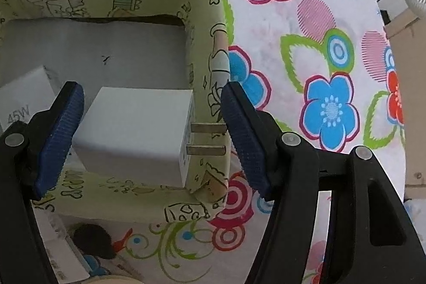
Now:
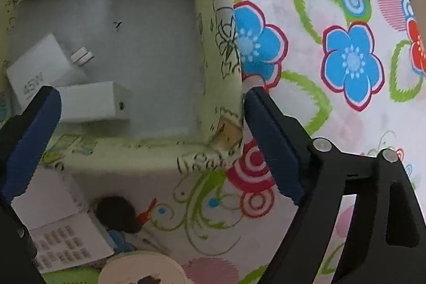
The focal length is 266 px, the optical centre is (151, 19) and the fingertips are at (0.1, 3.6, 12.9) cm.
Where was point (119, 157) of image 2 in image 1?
[108, 203]
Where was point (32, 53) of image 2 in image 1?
[20, 82]
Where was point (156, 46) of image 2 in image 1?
[142, 86]
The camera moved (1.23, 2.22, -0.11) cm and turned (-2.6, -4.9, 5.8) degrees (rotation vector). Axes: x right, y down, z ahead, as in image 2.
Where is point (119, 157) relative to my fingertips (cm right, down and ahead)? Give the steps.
In image 1: (108, 203)
Lens distortion: significant, but it mostly cancels in the depth
Without the rotation = (108, 203) rotated by (2.6, 4.9, -5.8) degrees = (149, 187)
Shift in x = 149 - 119 = 30 px
Pixels from centre = 149 - 151 = -2 px
Depth = (focal length · move right - pixels from centre · move ahead) / shift = (266 · 1.23 - (-2) · (-0.11)) / 30 = (327.18 - 0.22) / 30 = 326.96 / 30 = 10.9 cm
Right of the camera ≈ -1.5 cm
Down from the camera ≈ 6.3 cm
Offset = (right, down, depth) - fingertips = (-1.5, 6.3, 10.9) - (0.1, 3.6, 12.9) = (-1.6, 2.7, -2.0) cm
Between the fingers? no
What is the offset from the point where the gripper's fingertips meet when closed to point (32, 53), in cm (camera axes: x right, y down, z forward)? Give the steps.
In image 1: (20, 82)
Lens distortion: too large to triangulate
Estimated depth ≈ 20.0 cm
Right of the camera ≈ -9.7 cm
Down from the camera ≈ 2.8 cm
Offset = (right, down, depth) - fingertips = (-9.7, 2.8, 20.0) - (0.1, 3.6, 12.9) = (-9.8, -0.8, 7.1) cm
Between the fingers? no
